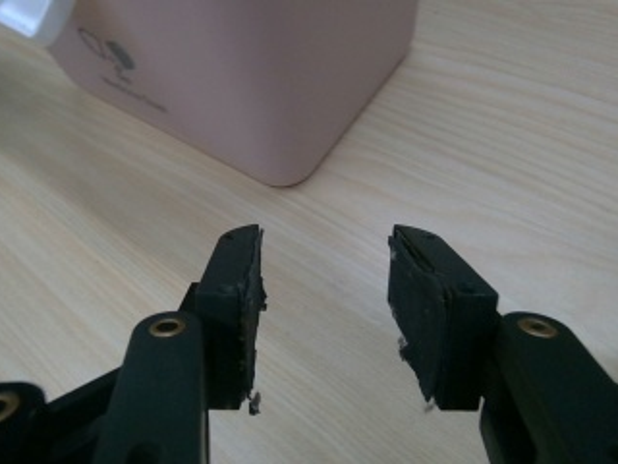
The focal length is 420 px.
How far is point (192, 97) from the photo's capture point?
0.635 ft

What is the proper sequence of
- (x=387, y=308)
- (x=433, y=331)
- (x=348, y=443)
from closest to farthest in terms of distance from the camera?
(x=433, y=331)
(x=348, y=443)
(x=387, y=308)

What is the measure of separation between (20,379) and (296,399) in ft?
0.445

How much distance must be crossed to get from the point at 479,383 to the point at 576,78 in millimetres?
240

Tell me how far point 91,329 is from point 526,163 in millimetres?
239

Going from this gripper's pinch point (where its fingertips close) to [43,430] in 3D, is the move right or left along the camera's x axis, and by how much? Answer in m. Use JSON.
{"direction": "left", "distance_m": 0.040}

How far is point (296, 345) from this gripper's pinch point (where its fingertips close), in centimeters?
8.9

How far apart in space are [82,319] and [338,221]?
5.55 inches

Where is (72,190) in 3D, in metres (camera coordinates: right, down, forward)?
(-0.145, -0.025, 0.249)

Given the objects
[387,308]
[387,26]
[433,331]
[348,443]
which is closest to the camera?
[433,331]

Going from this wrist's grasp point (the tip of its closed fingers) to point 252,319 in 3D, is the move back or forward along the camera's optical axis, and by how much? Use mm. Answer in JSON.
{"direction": "back", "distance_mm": 29}

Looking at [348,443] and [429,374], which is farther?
[348,443]

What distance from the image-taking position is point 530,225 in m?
0.208

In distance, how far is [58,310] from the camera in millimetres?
211

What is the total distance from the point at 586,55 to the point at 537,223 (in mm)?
125

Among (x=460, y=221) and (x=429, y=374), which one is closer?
(x=429, y=374)

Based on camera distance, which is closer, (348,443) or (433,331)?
(433,331)

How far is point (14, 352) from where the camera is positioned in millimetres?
202

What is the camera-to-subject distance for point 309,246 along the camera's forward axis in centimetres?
21.4

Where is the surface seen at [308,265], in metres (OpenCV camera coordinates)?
(-0.001, 0.017, 0.209)

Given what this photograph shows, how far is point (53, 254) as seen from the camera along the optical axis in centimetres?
22.8

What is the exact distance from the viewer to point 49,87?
0.300 meters

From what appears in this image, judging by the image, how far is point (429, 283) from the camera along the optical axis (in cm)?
8.1

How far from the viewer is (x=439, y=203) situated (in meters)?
0.218

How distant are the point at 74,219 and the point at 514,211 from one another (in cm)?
24.1

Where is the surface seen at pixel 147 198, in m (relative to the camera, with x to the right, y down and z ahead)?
(-0.094, -0.020, 0.240)

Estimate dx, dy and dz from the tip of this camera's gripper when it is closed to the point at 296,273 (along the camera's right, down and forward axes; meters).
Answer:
(-0.010, 0.012, 0.095)
